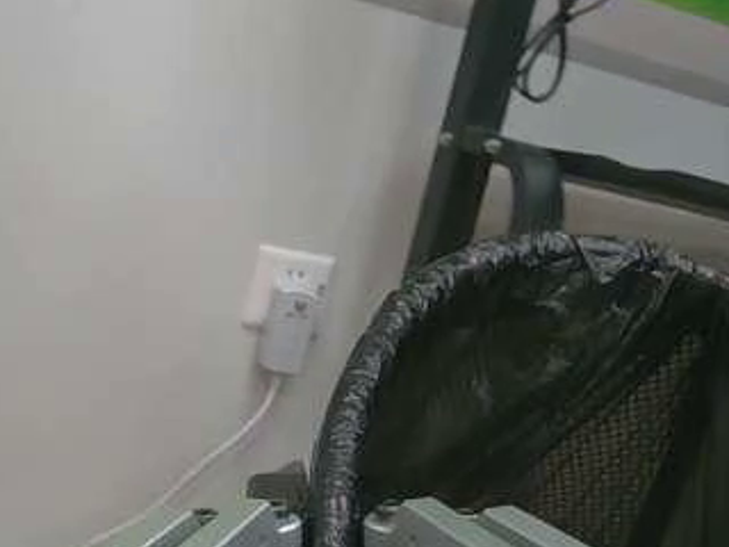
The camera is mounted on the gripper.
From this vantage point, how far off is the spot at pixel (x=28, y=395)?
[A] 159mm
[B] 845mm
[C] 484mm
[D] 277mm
[B] 845mm
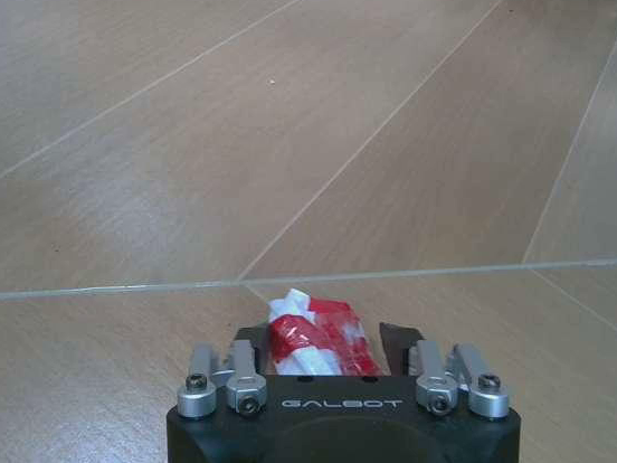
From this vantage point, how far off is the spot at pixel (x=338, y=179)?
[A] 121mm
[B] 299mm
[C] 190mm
[B] 299mm
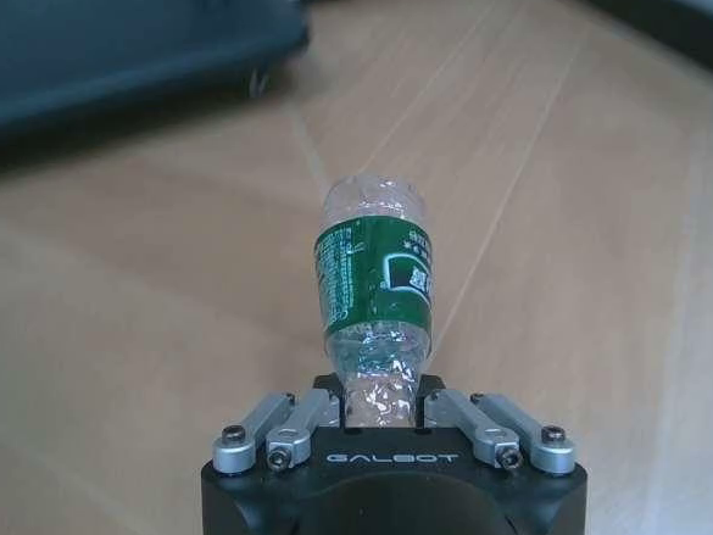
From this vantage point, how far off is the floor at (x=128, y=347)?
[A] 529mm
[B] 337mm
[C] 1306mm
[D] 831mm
[B] 337mm
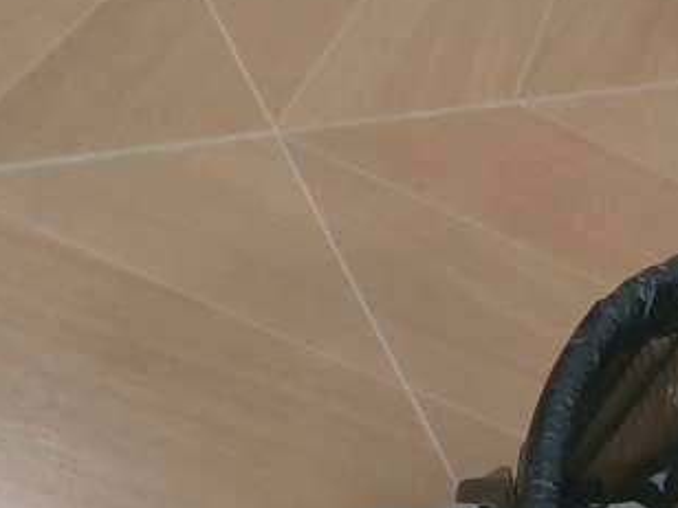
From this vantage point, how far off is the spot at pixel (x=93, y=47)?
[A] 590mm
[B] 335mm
[A] 590mm
